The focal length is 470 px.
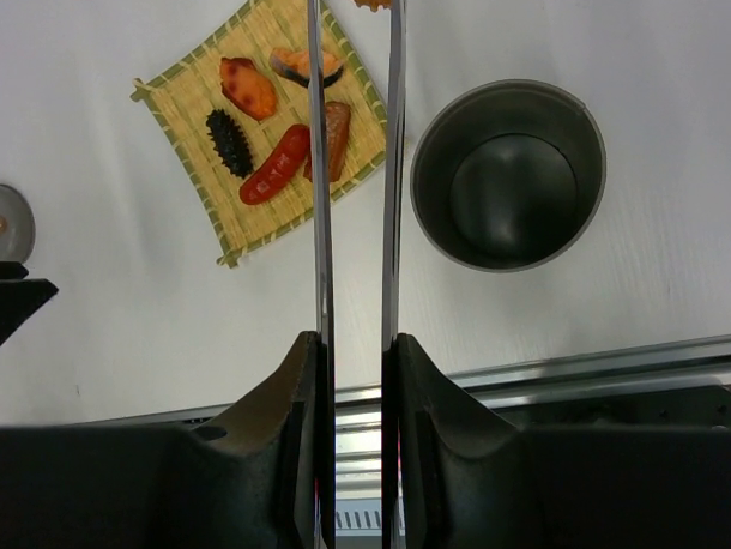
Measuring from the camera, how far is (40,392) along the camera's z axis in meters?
0.61

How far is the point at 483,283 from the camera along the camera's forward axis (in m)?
0.41

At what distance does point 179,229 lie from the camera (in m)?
0.51

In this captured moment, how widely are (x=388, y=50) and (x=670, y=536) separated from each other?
451 mm

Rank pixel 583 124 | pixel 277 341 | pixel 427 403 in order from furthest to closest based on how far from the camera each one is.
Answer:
pixel 277 341 → pixel 583 124 → pixel 427 403

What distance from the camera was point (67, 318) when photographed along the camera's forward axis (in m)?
0.58

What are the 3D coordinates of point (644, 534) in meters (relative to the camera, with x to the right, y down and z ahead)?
(0.018, 0.017, 0.029)

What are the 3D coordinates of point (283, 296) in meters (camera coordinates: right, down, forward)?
(-0.084, 0.023, 0.480)

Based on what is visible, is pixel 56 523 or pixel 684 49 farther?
pixel 684 49

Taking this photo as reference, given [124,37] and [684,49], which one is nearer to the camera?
[684,49]

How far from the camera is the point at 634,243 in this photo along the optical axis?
37.4cm

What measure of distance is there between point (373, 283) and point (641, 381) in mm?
243

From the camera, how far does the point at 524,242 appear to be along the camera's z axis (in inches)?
15.77

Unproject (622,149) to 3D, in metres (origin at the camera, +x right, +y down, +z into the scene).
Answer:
(0.204, -0.099, 0.371)

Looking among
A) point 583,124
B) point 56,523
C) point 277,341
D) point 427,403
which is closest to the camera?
point 56,523

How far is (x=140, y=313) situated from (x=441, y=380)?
1.705 feet

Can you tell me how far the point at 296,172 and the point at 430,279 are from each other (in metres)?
0.16

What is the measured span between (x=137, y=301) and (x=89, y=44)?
29.5 cm

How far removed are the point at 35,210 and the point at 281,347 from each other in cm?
37.1

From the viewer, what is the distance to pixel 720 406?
1.175 ft

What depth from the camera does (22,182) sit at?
0.58 m

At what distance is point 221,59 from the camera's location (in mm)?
461

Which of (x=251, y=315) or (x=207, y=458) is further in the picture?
(x=251, y=315)
